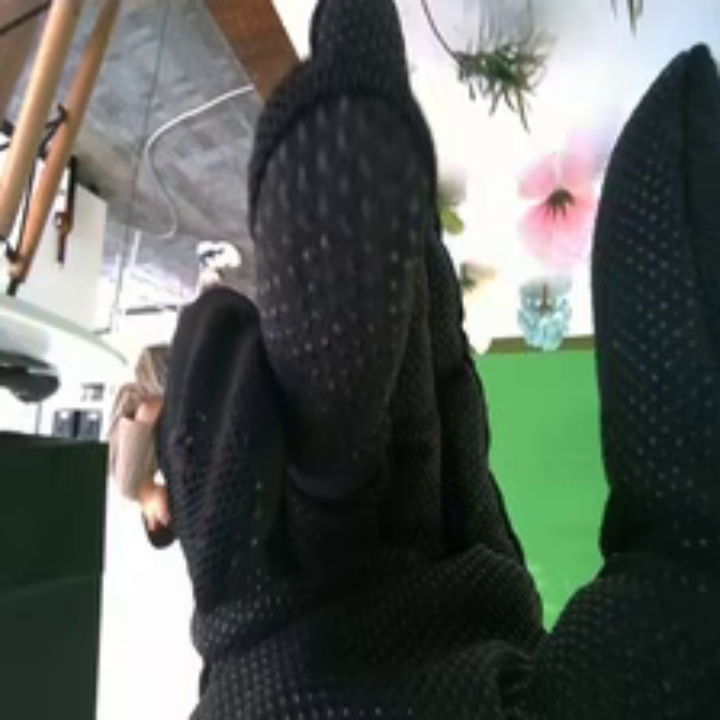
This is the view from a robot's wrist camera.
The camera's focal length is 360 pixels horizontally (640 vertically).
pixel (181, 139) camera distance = 160.2 cm
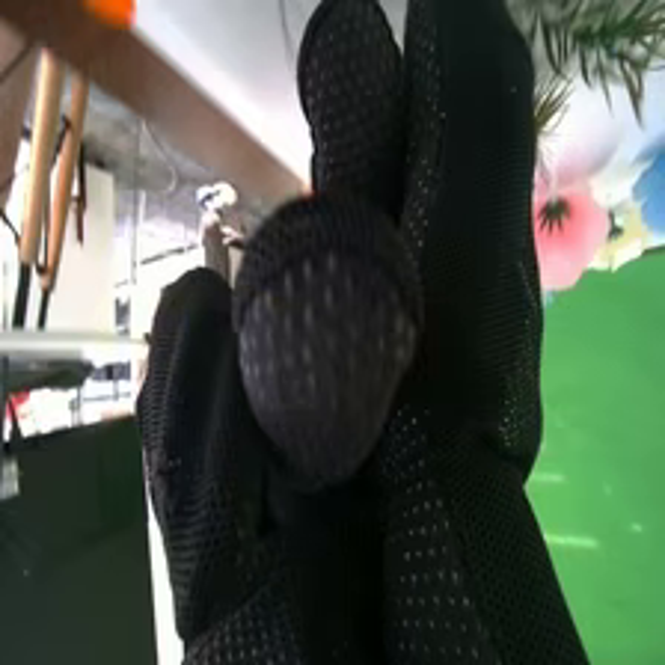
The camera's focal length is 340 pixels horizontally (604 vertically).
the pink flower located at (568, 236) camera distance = 18.4 cm
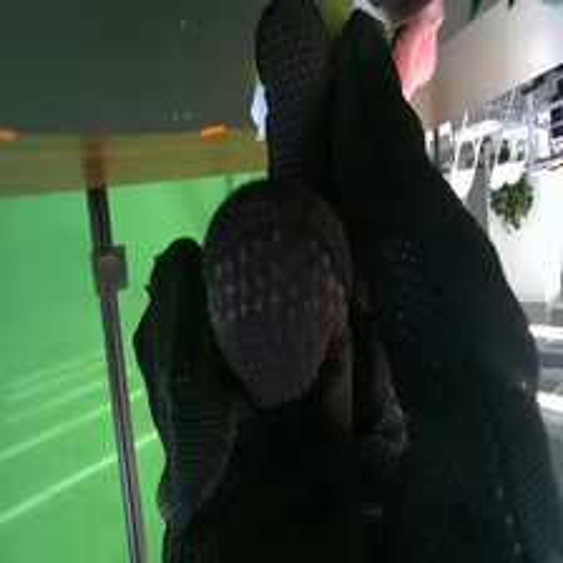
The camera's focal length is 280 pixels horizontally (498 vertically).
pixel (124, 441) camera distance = 35.2 cm
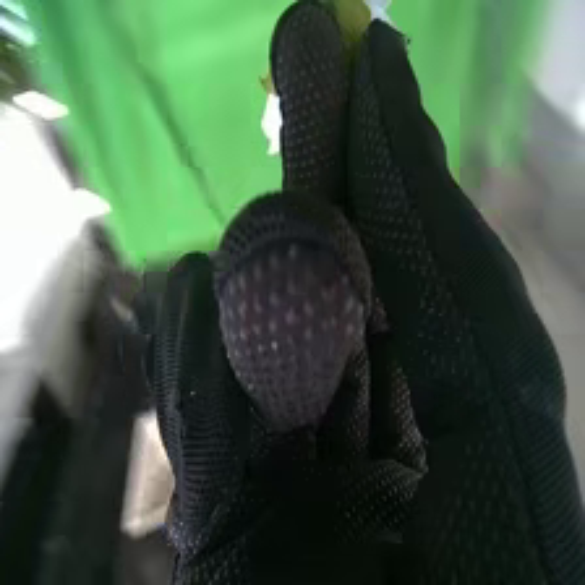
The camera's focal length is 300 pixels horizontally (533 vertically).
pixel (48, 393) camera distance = 255.9 cm
